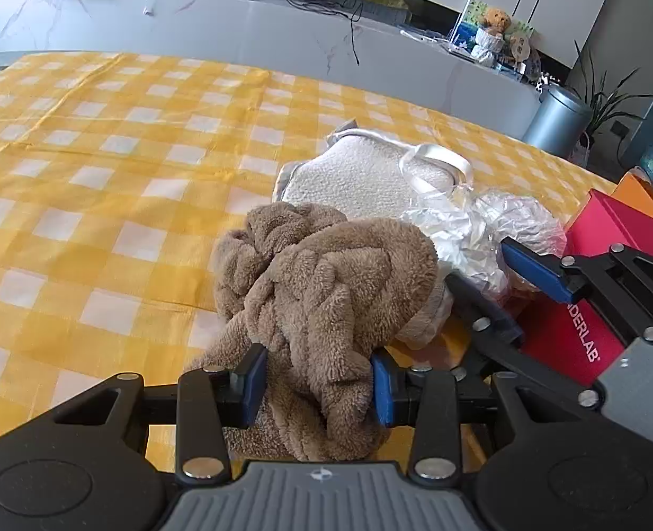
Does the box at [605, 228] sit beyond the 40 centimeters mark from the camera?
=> no
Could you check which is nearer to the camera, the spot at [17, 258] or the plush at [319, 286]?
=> the plush at [319, 286]
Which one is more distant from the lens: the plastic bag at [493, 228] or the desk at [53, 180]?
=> the desk
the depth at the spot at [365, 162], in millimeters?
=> 248 millimeters
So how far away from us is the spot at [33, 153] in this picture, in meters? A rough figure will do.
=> 0.26 meters
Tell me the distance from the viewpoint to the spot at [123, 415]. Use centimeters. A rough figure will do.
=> 7 centimeters
